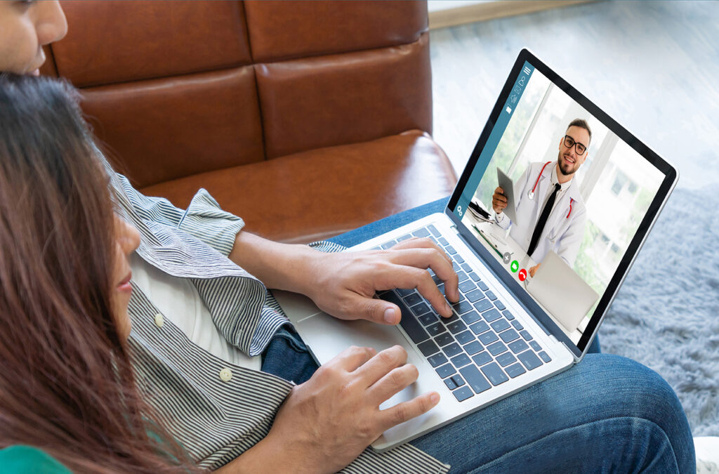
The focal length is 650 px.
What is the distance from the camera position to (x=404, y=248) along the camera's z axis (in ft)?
3.10

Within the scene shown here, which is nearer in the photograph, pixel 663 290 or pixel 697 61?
pixel 663 290

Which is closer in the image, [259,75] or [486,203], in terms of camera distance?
[486,203]

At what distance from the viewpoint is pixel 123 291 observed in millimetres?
624

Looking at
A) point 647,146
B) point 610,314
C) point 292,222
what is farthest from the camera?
point 610,314

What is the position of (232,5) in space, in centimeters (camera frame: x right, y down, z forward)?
(-26, -47, 132)

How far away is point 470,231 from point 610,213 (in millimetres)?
264

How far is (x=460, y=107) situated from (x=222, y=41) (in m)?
1.18

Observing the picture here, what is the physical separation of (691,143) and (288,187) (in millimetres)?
1428

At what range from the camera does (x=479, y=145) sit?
3.26 feet

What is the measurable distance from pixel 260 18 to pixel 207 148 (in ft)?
0.96

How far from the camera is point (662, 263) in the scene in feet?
5.56

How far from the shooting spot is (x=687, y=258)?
5.58 ft

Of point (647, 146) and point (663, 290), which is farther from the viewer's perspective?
point (663, 290)

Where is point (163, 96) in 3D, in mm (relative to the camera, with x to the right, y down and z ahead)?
(-398, -286, 1321)

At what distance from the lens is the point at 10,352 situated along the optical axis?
0.53m

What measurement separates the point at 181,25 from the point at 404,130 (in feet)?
1.75

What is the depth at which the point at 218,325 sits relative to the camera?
88 cm

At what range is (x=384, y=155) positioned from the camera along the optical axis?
1409mm

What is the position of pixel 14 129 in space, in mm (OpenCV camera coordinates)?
(-267, -83, 502)

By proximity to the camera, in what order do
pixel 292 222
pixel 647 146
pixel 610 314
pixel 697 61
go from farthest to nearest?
pixel 697 61, pixel 610 314, pixel 292 222, pixel 647 146

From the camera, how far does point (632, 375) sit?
2.72 feet

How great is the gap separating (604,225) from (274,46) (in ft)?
2.74
